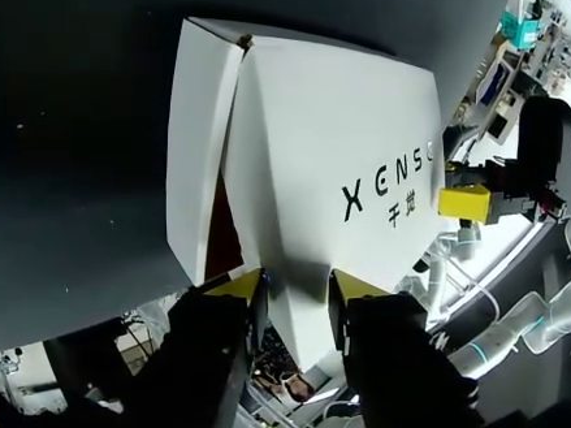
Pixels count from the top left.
range to the point at <102, 269>: 15 cm
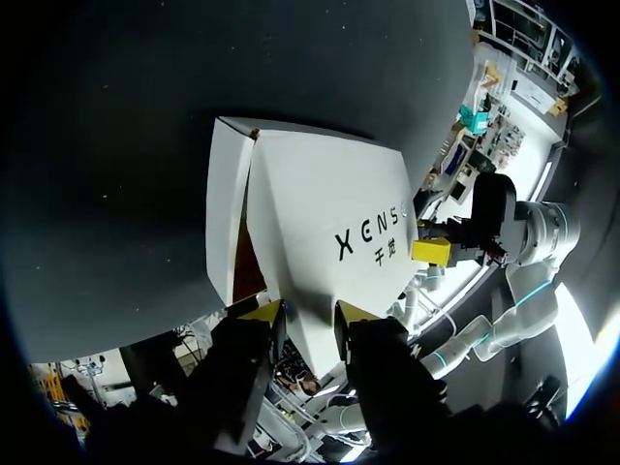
range to the point at <215, 77>: 8 cm
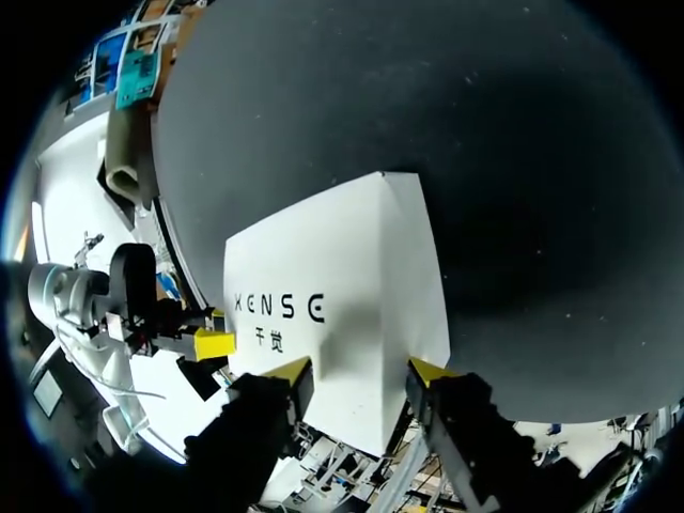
range to the point at <352, 276>: 10 cm
